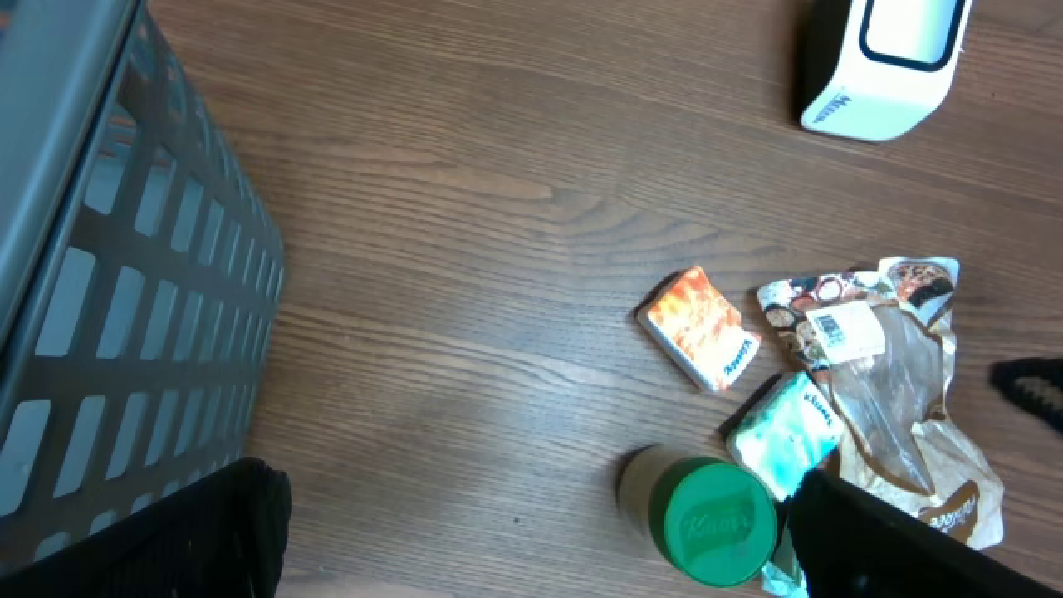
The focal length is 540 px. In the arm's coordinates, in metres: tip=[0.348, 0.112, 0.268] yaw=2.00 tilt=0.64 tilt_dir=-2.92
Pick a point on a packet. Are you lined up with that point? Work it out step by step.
Packet: at (691, 321)
Spot straight below the gripper: (470, 418)
Offset right in the picture ≈ 0.145 m
Offset up in the picture ≈ 0.065 m
Picture right, in the arm's axes = (cos(yaw), sin(yaw)) = (cos(2.00), sin(2.00)) = (-0.416, 0.909)
Picture up, in the arm's axes = (-sin(yaw), cos(yaw)) = (-0.909, -0.416)
Move = offset right * picture right + offset up * picture up = 0.145 * (-0.416, 0.909) + 0.065 * (-0.909, -0.416) = (-0.119, 0.105) m
Goal = tip + move = (0.348, 0.112) + (-0.119, 0.105) = (0.229, 0.217) m
Distance to move = sqrt((-0.119)^2 + 0.105^2) = 0.159 m
Lined up (within 0.02 m)? 0.159 >= 0.02, so no
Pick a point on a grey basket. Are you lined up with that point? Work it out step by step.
Grey basket: at (142, 248)
Spot straight below the gripper: (470, 418)
Offset right in the picture ≈ -0.104 m
Offset up in the picture ≈ 0.058 m
Picture right, in the arm's axes = (cos(yaw), sin(yaw)) = (cos(2.00), sin(2.00)) = (-0.416, 0.909)
Picture up, in the arm's axes = (-sin(yaw), cos(yaw)) = (-0.909, -0.416)
Move = offset right * picture right + offset up * picture up = -0.104 * (-0.416, 0.909) + 0.058 * (-0.909, -0.416) = (-0.009, -0.119) m
Goal = tip + move = (0.348, 0.112) + (-0.009, -0.119) = (0.339, -0.007) m
Distance to move = sqrt((-0.009)^2 + (-0.119)^2) = 0.119 m
Lined up (within 0.02 m)? 0.119 >= 0.02, so no
